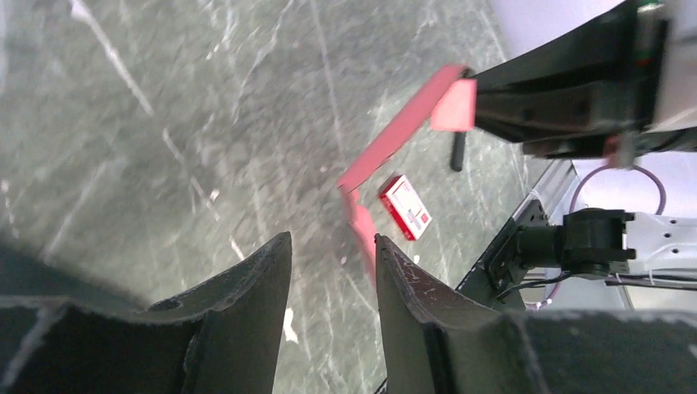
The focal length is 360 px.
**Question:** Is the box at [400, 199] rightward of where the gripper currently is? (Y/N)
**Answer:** Y

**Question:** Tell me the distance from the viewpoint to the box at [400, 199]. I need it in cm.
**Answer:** 40.2 cm

